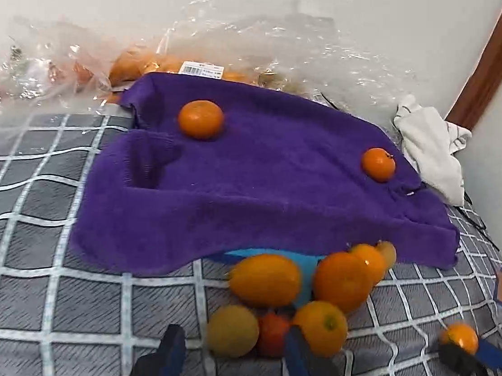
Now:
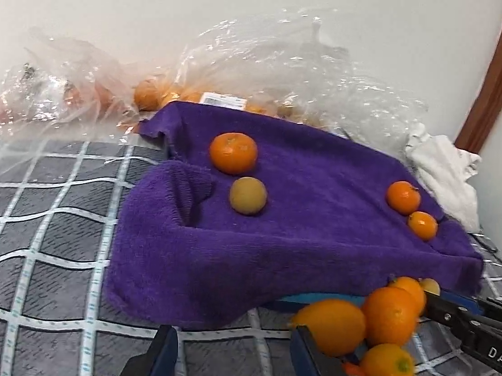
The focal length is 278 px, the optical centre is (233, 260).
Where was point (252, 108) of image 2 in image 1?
[229, 75]
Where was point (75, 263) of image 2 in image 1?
[49, 221]
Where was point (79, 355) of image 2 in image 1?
[45, 295]
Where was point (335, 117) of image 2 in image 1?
[317, 84]
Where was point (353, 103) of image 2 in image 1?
[337, 71]
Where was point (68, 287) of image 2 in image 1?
[42, 241]
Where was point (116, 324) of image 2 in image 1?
[77, 270]
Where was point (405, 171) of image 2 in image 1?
[386, 139]
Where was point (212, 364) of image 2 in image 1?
[154, 305]
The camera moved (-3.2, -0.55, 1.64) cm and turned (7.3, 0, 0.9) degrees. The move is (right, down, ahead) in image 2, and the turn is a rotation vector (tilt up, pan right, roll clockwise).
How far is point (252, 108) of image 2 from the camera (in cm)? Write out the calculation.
Same point in image 1: (229, 75)
Lens distortion: too large to triangulate
Depth ~ 33.3 cm
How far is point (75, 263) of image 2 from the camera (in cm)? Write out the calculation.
Same point in image 1: (49, 221)
Lens distortion: too large to triangulate
Depth ~ 13.5 cm
